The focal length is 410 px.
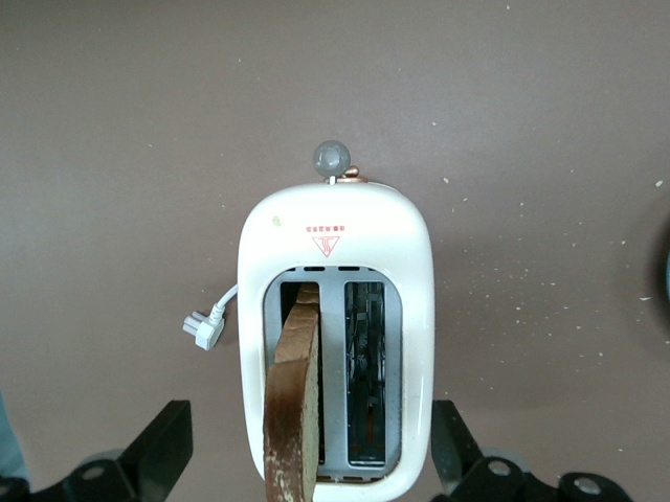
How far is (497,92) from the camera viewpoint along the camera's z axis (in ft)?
1.246

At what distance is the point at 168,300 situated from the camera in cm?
43.9

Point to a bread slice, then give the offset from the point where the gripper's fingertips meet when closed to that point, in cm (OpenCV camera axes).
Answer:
[292,408], offset (-1.2, 1.1, 3.0)

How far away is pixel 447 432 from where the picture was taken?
0.412ft

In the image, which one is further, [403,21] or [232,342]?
[232,342]

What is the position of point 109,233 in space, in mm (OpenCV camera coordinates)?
(-247, -24, 435)

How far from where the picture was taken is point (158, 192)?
42.4 cm

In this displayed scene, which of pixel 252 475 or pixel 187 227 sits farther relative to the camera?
pixel 252 475

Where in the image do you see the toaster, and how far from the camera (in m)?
[336, 314], 0.262 m

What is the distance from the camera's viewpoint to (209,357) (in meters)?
0.444

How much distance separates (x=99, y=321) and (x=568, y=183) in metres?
0.512

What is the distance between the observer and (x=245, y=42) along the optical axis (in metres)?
0.395

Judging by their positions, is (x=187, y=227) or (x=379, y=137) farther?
(x=187, y=227)

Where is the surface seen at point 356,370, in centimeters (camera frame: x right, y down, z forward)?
(1.2, 7.9, 27.8)

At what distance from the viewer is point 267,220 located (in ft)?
0.819

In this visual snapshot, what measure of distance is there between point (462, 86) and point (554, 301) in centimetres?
23.0

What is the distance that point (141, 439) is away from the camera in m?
0.121

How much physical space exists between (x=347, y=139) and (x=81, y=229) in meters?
0.303

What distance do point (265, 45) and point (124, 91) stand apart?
0.505 ft
